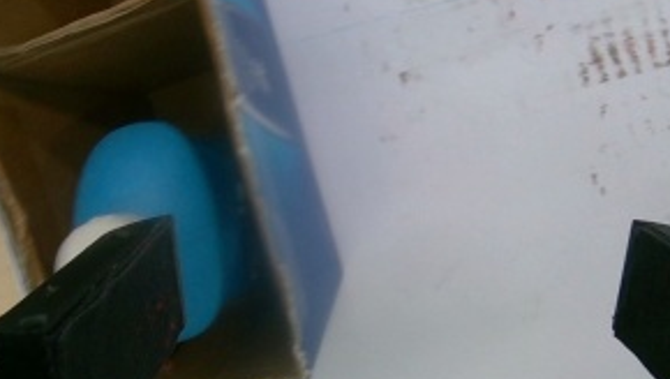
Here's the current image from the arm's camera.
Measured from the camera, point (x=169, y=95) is 33.8 cm away.
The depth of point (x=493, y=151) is 34.1 cm.
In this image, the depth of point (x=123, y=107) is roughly 30.5 cm.
